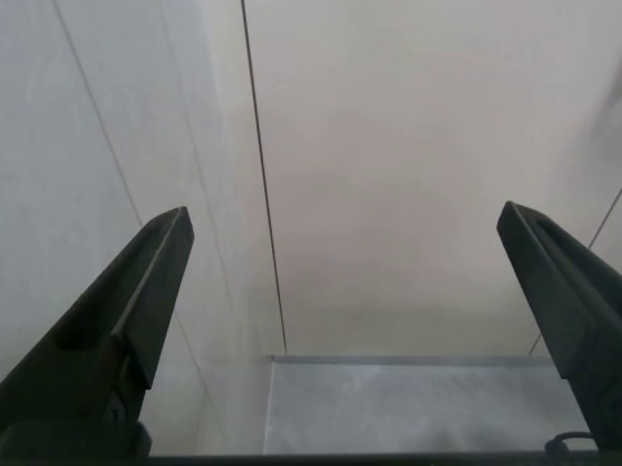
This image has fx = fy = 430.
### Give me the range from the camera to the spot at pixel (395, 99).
approximately 436 millimetres

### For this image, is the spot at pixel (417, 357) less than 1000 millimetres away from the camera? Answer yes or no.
yes

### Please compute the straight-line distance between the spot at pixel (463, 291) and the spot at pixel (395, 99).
approximately 310 millimetres

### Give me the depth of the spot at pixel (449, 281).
approximately 594 millimetres

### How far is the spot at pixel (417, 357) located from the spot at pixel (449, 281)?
approximately 190 millimetres

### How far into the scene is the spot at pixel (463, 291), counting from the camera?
approximately 605 millimetres

